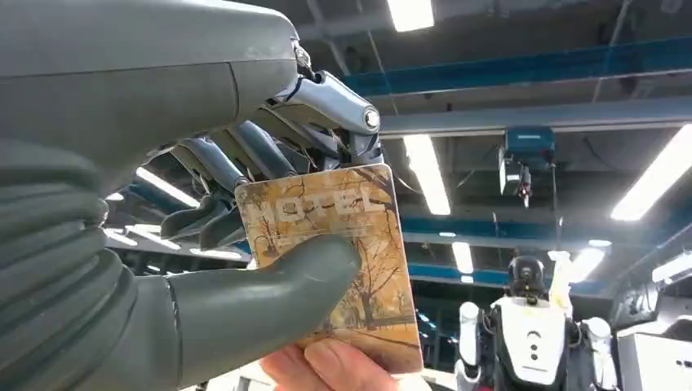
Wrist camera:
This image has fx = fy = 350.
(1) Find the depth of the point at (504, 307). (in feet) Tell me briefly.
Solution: The z-distance from the camera to the point at (504, 307) is 4.7 ft.
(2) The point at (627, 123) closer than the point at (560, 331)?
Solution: No
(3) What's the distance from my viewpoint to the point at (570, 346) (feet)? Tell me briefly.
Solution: In camera coordinates, the point at (570, 346) has a depth of 4.5 ft.
